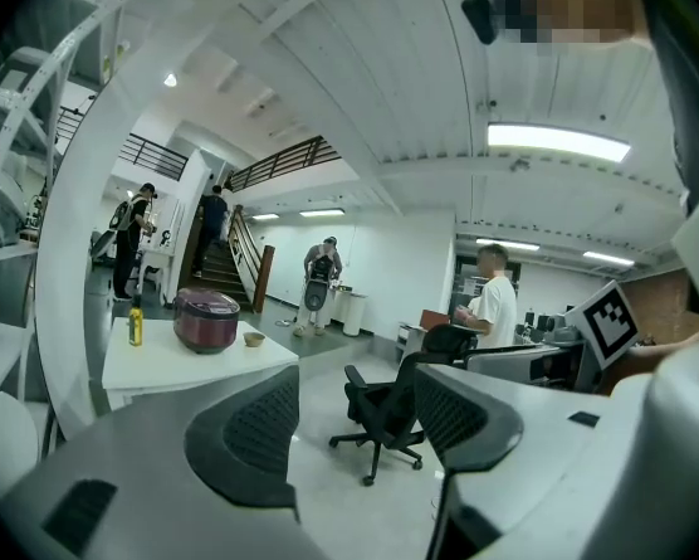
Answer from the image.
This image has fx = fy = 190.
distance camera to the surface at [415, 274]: 3.19m
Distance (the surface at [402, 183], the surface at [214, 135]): 6.95m
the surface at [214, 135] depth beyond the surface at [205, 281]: 1.82m
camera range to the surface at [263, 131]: 5.89m
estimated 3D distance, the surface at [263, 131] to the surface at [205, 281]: 6.49m
